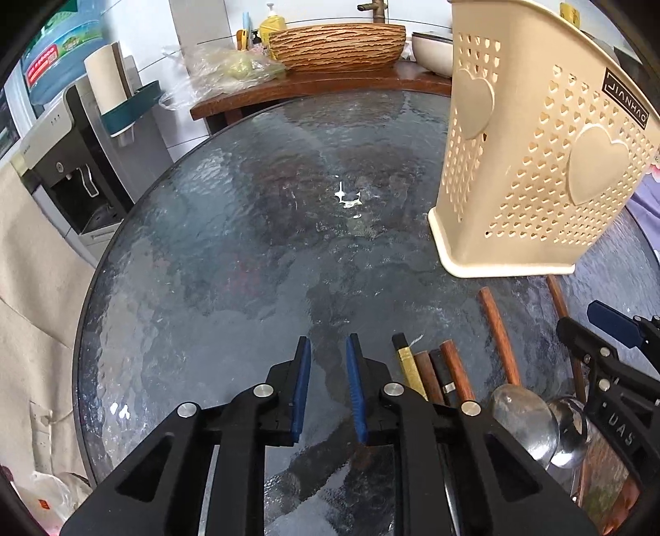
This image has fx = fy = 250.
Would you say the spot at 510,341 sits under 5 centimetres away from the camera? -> no
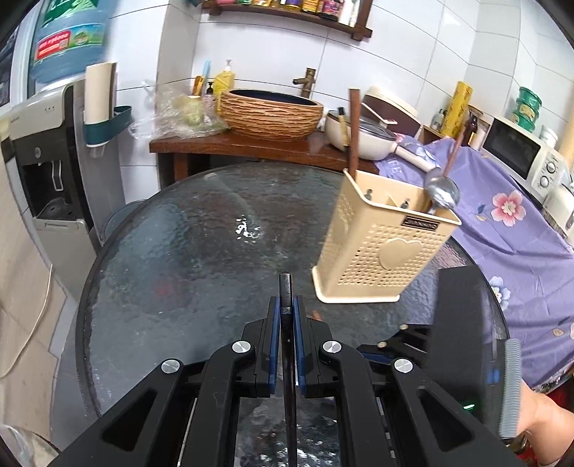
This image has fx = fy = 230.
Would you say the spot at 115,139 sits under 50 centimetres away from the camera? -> no
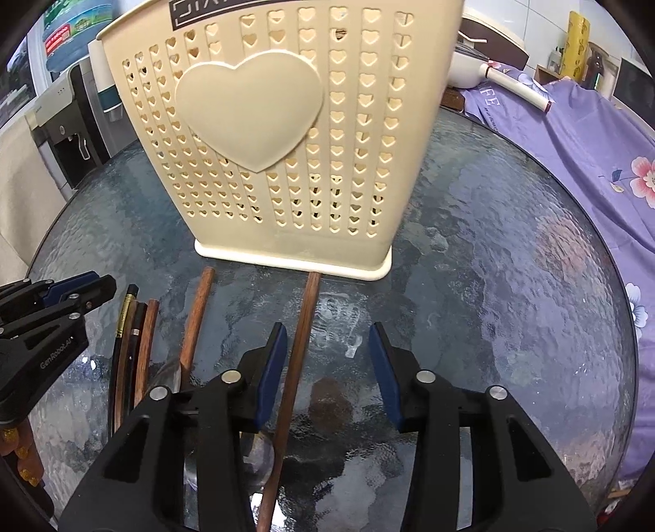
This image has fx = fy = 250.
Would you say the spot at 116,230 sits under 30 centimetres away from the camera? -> yes
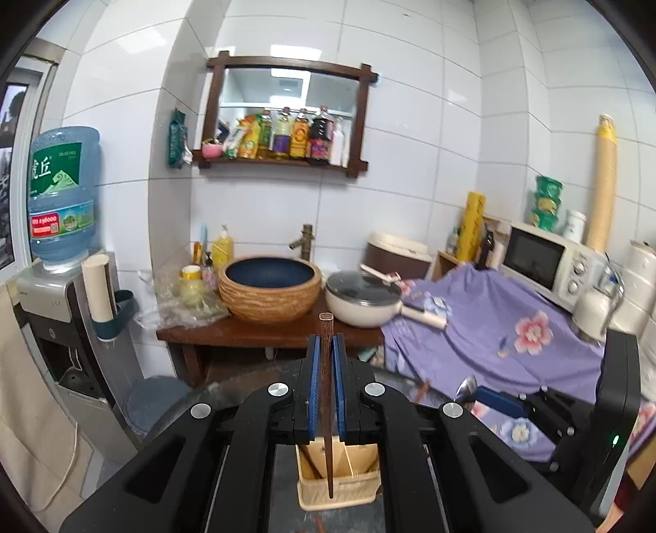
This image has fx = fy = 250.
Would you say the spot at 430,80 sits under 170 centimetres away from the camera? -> yes
